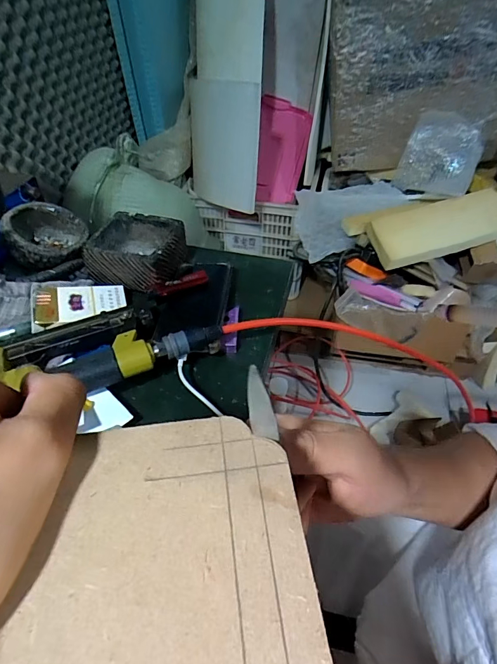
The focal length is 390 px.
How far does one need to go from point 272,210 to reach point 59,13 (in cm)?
68.3

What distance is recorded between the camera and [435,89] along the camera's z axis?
1137 millimetres

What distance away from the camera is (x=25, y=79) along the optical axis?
747 millimetres

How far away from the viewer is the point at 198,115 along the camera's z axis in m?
1.139

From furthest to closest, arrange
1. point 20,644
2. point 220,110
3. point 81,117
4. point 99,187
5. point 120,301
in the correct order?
point 220,110 > point 81,117 > point 99,187 > point 120,301 > point 20,644

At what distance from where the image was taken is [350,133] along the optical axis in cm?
124.4

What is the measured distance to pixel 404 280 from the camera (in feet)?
3.678

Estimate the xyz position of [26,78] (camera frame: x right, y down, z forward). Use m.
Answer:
(-0.427, -0.488, 0.751)

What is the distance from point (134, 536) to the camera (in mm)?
111

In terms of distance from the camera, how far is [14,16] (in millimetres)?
693

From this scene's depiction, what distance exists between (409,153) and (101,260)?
1.128 metres

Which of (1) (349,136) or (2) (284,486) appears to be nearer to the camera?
(2) (284,486)

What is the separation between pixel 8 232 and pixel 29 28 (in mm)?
495

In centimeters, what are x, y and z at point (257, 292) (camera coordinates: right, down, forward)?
(1.3, -5.3, 53.3)

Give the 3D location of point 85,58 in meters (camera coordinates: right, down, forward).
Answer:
(-0.366, -0.614, 0.876)

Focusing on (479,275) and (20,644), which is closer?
(20,644)

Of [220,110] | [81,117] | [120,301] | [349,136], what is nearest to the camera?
[120,301]

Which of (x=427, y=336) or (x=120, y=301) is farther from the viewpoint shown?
(x=427, y=336)

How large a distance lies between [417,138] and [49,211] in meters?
1.125

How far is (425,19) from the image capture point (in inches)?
39.75

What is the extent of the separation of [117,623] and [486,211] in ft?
4.275

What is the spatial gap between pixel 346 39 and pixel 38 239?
3.316ft

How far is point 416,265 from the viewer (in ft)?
3.549
